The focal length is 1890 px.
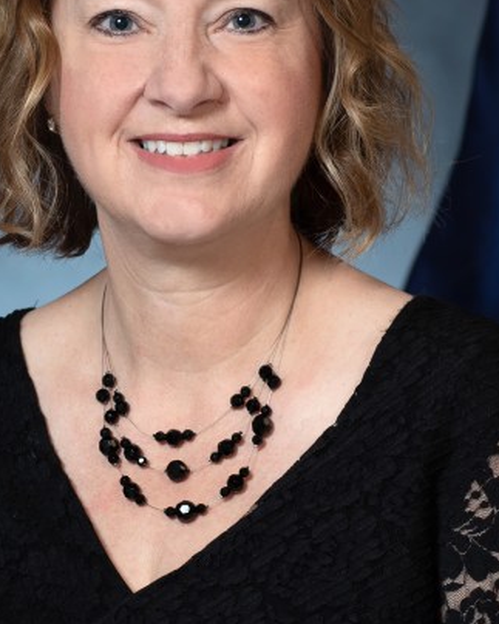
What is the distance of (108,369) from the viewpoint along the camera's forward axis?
2.41 m

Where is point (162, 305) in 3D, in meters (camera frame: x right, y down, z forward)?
(-0.11, -0.01, 2.30)

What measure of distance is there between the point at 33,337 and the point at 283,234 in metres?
0.39

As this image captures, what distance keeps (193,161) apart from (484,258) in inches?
36.9

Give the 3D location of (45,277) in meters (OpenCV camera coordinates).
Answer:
(-0.46, -0.08, 4.25)

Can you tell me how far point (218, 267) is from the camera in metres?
2.28

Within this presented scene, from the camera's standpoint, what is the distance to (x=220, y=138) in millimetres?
2176

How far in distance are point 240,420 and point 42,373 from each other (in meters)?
0.31

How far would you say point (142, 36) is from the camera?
7.18 feet

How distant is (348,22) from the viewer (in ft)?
7.42

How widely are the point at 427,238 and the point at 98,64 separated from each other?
39.2 inches

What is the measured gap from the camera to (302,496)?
7.03ft

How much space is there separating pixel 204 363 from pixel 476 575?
0.48 m

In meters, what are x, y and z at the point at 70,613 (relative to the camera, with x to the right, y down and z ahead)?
(-0.21, 0.35, 2.18)

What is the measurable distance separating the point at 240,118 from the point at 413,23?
197cm

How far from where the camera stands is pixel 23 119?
7.97 feet

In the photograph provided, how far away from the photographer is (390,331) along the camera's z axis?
221 centimetres

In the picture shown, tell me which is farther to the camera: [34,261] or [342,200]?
[34,261]

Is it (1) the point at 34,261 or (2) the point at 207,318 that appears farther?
(1) the point at 34,261

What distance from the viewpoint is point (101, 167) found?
2226 millimetres
